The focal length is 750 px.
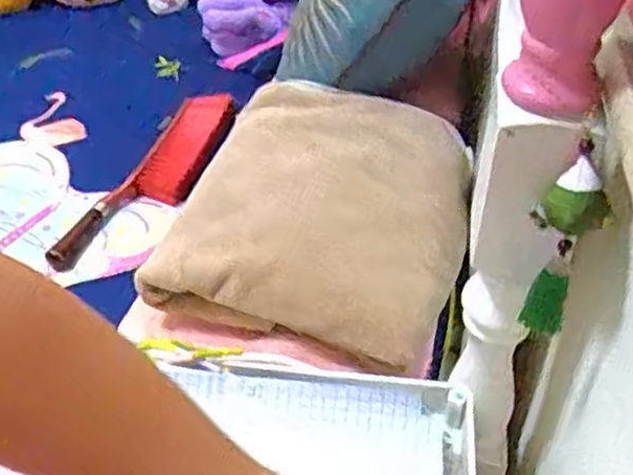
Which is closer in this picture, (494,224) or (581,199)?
(581,199)

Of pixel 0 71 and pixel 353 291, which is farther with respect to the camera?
pixel 0 71

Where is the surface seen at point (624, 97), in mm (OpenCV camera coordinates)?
(185, -84, 449)

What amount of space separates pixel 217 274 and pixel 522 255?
13.28 inches

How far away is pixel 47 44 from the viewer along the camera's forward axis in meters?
1.530

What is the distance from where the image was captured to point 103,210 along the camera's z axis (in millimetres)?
1059

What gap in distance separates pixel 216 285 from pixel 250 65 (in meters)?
0.704

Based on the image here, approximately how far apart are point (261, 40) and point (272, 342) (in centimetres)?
74.7

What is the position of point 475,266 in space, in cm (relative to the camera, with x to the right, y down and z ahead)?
(12.9, 2.3, 60.9)

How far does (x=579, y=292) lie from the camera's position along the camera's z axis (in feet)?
1.791

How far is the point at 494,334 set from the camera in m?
0.618

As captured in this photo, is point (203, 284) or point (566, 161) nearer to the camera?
point (566, 161)

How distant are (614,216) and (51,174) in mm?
889

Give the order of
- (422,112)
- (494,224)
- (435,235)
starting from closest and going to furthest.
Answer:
(494,224)
(435,235)
(422,112)

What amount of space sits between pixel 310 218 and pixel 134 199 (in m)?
0.346

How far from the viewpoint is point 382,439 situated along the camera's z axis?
0.627 meters

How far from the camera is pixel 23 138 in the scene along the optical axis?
1.204 m

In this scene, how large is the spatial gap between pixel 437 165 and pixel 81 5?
3.222 feet

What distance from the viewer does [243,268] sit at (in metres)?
0.780

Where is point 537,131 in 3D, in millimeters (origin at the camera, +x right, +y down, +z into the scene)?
(144, -69, 489)

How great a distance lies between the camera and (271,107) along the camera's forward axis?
1.017 m

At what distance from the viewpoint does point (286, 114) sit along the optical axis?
1005 millimetres

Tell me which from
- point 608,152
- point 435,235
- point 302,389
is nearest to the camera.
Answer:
point 608,152
